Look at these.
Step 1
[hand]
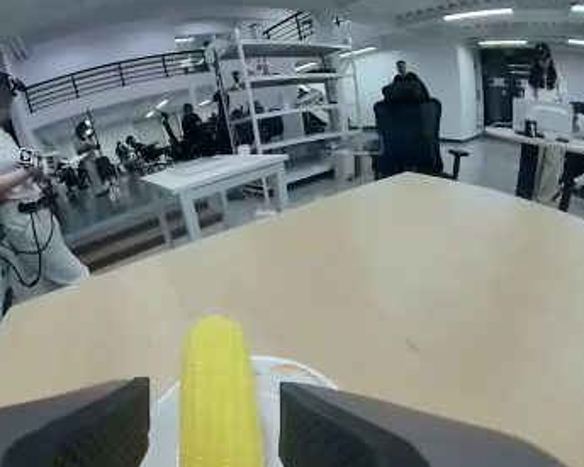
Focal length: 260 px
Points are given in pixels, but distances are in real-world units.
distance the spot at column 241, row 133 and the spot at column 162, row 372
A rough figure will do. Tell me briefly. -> Close to 377 cm.
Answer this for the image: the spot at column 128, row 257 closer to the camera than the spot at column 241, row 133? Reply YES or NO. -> YES
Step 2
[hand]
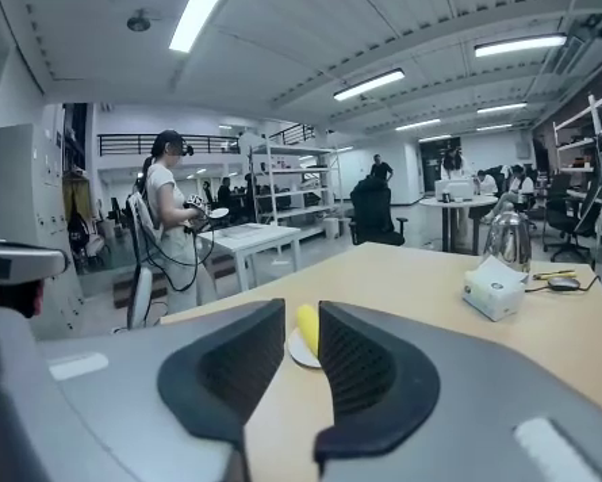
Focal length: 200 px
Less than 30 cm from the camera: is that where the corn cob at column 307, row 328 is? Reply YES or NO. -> NO
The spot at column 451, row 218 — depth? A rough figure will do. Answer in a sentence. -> It's 245 cm away.
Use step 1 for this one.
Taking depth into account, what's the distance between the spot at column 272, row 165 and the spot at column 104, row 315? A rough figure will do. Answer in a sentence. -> The distance is about 105 cm.
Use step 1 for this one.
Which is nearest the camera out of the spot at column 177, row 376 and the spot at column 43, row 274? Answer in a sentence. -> The spot at column 177, row 376 sits closer.
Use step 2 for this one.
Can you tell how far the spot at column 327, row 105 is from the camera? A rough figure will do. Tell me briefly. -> 377 cm, roughly.
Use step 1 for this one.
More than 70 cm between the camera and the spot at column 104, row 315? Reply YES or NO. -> NO
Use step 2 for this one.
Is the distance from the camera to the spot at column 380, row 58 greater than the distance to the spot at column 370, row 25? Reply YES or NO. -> YES
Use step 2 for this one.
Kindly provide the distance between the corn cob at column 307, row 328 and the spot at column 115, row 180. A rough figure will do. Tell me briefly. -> Straight line: 857 cm.
